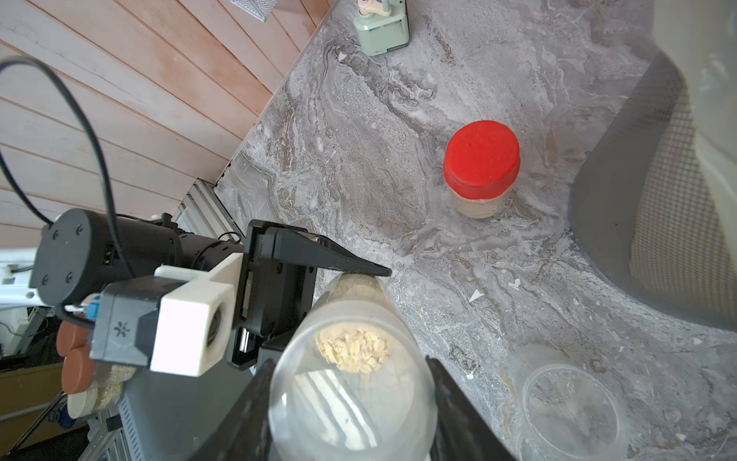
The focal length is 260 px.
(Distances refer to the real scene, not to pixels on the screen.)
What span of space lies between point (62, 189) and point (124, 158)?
11.7 cm

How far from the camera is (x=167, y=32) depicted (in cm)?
47.0

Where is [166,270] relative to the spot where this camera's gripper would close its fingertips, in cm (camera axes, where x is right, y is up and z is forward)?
(-10.0, 2.9, 4.2)

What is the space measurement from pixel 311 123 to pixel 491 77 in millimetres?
326

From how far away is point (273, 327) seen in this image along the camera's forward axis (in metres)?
0.19

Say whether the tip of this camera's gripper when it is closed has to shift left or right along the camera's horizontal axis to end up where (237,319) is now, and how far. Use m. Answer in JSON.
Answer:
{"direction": "left", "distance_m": 0.081}

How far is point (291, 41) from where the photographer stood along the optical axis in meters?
0.62

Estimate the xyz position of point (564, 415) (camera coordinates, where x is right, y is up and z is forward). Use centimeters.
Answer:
(23.5, -19.5, 28.6)

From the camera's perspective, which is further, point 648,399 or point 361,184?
point 361,184

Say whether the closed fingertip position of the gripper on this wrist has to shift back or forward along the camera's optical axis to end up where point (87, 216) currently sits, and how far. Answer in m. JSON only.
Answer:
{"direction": "forward", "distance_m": 0.067}

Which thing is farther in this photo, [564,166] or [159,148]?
[159,148]

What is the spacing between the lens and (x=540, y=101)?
0.35m

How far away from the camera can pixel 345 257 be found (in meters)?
0.18

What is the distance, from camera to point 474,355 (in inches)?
13.08

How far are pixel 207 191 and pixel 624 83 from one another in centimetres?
76.1

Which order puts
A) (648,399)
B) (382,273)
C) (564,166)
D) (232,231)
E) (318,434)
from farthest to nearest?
(232,231) → (564,166) → (648,399) → (382,273) → (318,434)

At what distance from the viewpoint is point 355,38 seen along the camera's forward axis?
51.7cm

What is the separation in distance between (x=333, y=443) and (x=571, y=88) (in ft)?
1.51

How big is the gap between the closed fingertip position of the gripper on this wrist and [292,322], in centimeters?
12.8

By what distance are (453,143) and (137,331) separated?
0.899ft

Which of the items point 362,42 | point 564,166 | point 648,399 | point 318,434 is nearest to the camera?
point 318,434

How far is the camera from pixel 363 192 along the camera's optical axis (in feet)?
1.46

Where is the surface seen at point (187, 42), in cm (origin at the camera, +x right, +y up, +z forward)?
(-31.9, 33.3, 49.6)

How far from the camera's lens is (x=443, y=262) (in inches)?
14.55

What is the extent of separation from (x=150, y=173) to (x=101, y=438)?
0.59 metres

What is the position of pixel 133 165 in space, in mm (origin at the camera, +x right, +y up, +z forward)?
(-478, 125, 558)

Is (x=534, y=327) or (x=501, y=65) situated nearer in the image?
(x=534, y=327)
